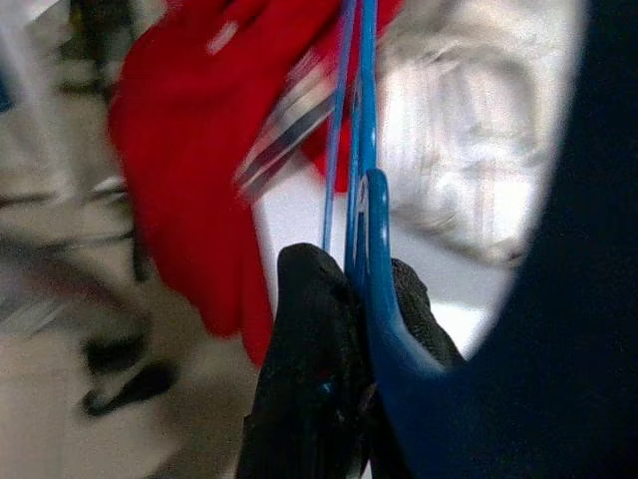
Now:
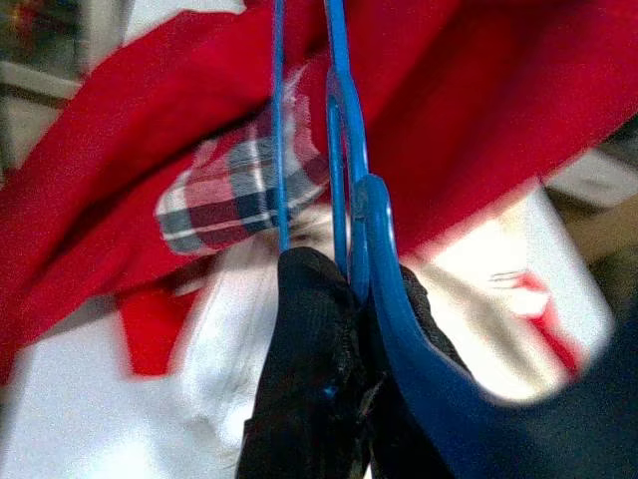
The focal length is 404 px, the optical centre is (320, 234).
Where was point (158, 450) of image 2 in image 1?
hidden
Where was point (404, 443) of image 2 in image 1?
on the gripper
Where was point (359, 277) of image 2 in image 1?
on the gripper
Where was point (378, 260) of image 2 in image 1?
on the gripper
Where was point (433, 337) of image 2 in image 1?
on the gripper
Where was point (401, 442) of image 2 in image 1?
on the gripper
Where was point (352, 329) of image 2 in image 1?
on the gripper
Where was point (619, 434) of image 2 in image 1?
on the gripper
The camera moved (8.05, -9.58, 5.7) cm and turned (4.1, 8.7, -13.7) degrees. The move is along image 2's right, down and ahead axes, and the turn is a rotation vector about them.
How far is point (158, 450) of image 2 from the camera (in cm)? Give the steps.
In image 1: hidden, so can't triangulate
Depth by eye ≈ 21.9 cm
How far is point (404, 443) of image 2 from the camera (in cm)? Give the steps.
In image 1: it moves with the camera, so can't triangulate
Depth by eye ≈ 6.0 cm
